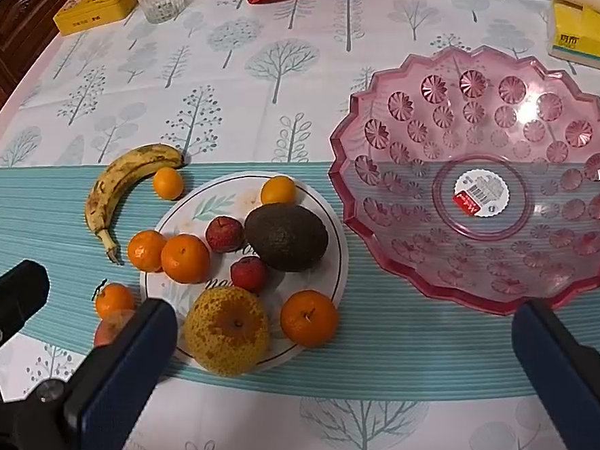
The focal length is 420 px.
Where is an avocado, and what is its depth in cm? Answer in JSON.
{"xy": [288, 237], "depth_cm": 32.3}
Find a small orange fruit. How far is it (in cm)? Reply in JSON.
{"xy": [186, 258], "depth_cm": 33.8}
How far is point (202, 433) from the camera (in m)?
0.280
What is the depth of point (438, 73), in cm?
40.7
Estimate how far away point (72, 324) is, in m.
0.340
